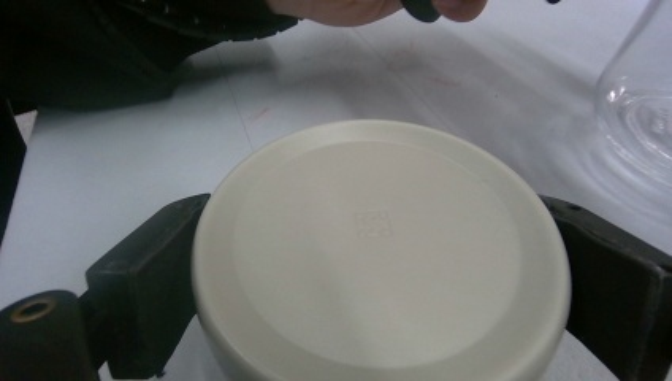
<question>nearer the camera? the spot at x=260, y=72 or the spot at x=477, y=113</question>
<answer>The spot at x=477, y=113</answer>
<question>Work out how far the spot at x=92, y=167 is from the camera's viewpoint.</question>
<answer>Around 16.4 cm</answer>
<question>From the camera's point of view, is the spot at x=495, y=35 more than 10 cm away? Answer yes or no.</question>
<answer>Yes</answer>
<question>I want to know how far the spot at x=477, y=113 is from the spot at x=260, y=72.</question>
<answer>Around 12.5 cm</answer>
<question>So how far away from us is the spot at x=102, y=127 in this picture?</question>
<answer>Around 18.2 cm</answer>
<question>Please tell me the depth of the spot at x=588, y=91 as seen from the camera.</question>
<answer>Around 18.1 cm</answer>
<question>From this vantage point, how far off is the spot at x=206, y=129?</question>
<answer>Around 17.7 cm</answer>
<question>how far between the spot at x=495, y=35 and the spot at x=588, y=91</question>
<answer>Around 6.8 cm</answer>
